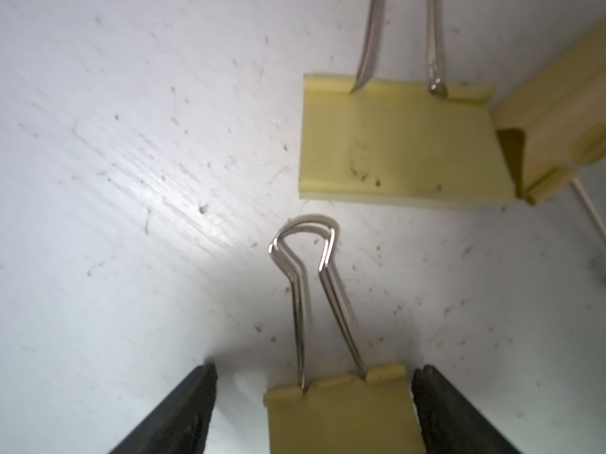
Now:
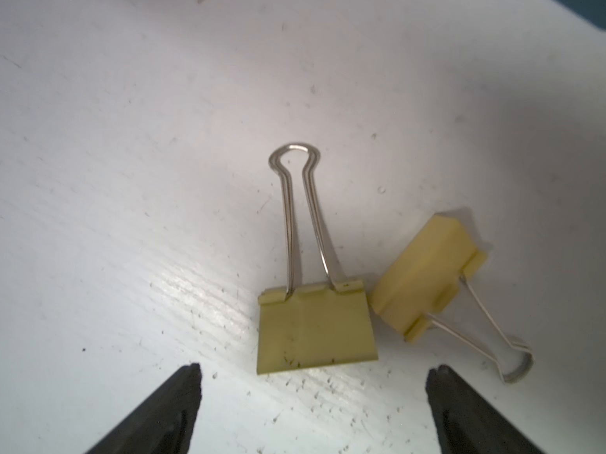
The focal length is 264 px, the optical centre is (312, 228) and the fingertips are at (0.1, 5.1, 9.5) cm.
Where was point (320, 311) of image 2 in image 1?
[415, 121]
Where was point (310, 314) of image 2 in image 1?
[394, 119]
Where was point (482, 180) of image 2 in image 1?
out of view
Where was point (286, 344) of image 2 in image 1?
[354, 151]
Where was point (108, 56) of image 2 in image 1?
out of view
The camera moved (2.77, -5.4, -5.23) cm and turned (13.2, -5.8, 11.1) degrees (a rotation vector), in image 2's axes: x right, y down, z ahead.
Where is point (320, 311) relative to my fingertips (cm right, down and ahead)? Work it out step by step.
Match in image 1: (415, 121)
Lens distortion: small
Corrected for the turn = (415, 121) rotated by (-13.2, 5.8, -11.1) degrees = (422, 164)
Shift in y = 164 − 311 = -147 px
Pixels from centre = 164 − 228 = -64 px
Depth = (focal length × move down − pixels from centre × move ahead) ÷ shift = (264 × (-5.4) − (-64) × (-5.23)) ÷ (-147) = (-1425.6 − 334.72) ÷ (-147) = -1760.32 ÷ (-147) = 12.0 cm
Right of the camera ≈ 0.4 cm
Down from the camera ≈ 3.5 cm
From the fingertips = (right, down, depth) − fingertips = (0.4, 3.5, 12.0) − (0.1, 5.1, 9.5) = (0.3, -1.6, 2.5) cm
Would the fingertips close on that exact spot? no
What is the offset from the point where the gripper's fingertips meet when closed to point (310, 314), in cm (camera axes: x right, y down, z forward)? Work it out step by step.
Match in image 1: (394, 119)
Lens distortion: small
Corrected for the turn = (394, 119) rotated by (-13.2, 5.8, -11.1) degrees = (401, 167)
Shift in y = 167 − 314 = -147 px
Pixels from centre = 167 − 228 = -61 px
Depth = (focal length × move down − pixels from centre × move ahead) ÷ shift = (264 × (-5.4) − (-61) × (-5.23)) ÷ (-147) = (-1425.6 − 319.03) ÷ (-147) = -1744.63 ÷ (-147) = 11.9 cm
Right of the camera ≈ -0.1 cm
Down from the camera ≈ 3.6 cm
From the fingertips = (right, down, depth) − fingertips = (-0.1, 3.6, 11.9) − (0.1, 5.1, 9.5) = (-0.2, -1.5, 2.4) cm
Would the fingertips close on that exact spot? no
